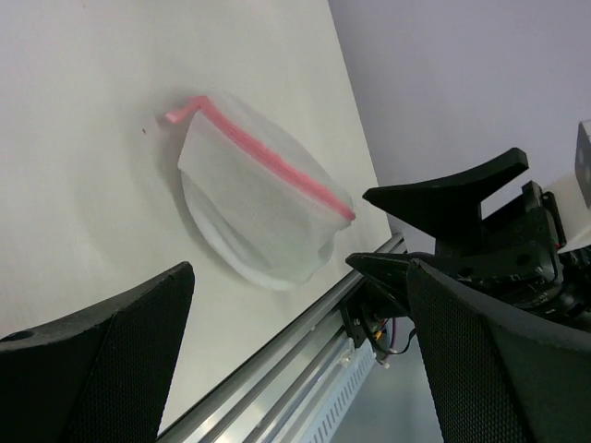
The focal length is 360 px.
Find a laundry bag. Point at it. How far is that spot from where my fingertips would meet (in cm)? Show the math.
Where the fingertips would meet: pixel (296, 268), depth ≈ 14.9 cm
Laundry bag: pixel (265, 205), depth ≈ 26.2 cm
Forward = object depth − fingertip depth = 26.2 − 14.9 = 11.3 cm
Right of the fingertips ≈ -2.4 cm
Down from the fingertips ≈ -3.2 cm
Total distance = √(forward² + right² + down²) = √(11.3² + (-2.4)² + (-3.2)²) = 12.0 cm
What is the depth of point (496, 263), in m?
0.215
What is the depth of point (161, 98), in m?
0.298
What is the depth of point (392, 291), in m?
0.263
